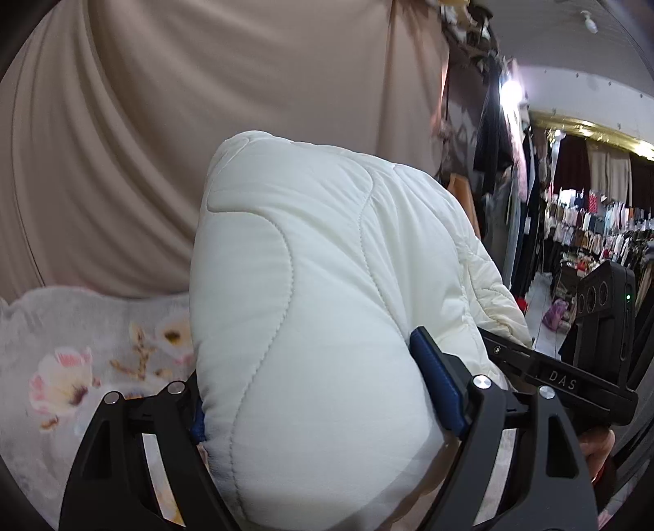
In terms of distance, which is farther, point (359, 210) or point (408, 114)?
point (408, 114)

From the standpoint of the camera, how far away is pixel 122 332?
0.402 m

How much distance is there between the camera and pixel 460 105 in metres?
1.211

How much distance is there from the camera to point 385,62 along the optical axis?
0.577 metres

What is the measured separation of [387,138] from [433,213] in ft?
2.135

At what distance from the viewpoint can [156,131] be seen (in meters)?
0.345

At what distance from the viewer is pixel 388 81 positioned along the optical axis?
613 mm

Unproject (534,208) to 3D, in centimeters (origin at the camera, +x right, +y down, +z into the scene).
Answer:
(196.0, -55.5, 171.8)

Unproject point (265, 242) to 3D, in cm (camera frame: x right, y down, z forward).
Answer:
(-2.4, -1.0, 9.7)

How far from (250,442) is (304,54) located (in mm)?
672

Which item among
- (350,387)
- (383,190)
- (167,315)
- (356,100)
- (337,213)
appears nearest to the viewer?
(350,387)

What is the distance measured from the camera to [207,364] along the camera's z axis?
0.075 meters

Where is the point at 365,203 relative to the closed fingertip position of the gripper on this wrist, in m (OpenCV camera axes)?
(0.022, -0.070, 0.004)

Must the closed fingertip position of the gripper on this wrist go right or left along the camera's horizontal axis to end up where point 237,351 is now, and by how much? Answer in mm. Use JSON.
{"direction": "left", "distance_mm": 28}

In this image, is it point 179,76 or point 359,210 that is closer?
point 359,210

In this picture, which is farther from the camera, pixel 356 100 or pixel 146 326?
pixel 356 100

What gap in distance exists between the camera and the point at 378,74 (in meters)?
0.577

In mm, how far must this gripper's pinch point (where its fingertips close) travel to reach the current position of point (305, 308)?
54

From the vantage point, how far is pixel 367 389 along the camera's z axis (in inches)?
2.74

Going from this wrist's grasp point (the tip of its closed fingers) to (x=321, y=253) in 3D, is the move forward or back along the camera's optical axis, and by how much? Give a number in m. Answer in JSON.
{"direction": "back", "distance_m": 0.030}

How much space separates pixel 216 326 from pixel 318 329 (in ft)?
0.118

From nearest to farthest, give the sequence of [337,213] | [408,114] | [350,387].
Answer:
[350,387]
[337,213]
[408,114]

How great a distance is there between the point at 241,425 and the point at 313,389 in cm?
2.6

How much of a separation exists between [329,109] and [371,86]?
0.580ft

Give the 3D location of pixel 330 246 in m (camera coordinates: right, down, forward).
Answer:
(0.002, -0.009, 0.106)

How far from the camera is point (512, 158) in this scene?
69.8 cm

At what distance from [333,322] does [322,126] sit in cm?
60.4
